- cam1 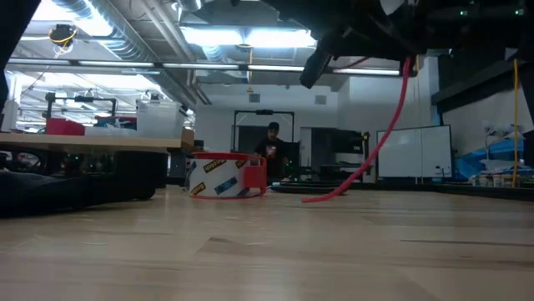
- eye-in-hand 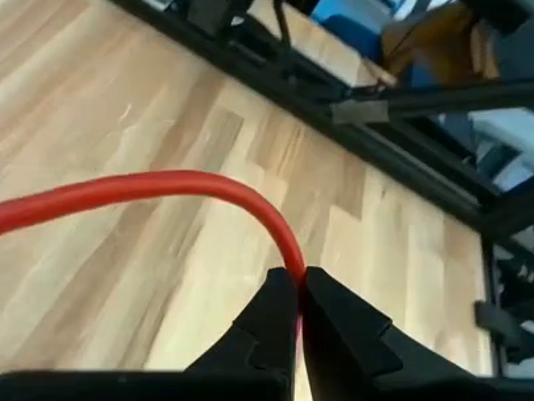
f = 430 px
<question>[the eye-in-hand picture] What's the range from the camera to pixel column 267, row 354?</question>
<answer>6.2 cm.</answer>
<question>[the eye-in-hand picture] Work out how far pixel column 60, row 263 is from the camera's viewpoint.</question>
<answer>23.9 cm.</answer>
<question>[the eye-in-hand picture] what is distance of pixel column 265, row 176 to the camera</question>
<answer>35.7 cm.</answer>
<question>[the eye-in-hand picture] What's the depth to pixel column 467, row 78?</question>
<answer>102.1 cm.</answer>
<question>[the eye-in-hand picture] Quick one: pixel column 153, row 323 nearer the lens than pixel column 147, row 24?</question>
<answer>Yep.</answer>
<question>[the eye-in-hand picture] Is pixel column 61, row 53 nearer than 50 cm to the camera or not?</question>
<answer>Yep.</answer>
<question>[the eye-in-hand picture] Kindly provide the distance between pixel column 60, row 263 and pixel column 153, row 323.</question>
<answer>6.4 cm.</answer>
